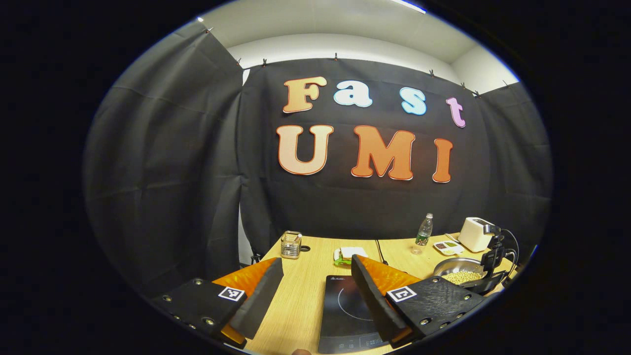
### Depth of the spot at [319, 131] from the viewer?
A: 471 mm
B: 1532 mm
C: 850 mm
C

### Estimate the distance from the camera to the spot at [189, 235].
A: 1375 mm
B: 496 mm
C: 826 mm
B

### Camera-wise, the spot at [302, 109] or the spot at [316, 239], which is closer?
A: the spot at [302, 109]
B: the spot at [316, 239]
B

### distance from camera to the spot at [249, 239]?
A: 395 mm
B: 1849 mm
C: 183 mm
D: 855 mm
D

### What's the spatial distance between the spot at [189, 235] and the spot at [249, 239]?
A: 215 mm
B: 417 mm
B

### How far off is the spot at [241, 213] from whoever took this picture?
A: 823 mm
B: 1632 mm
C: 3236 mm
A

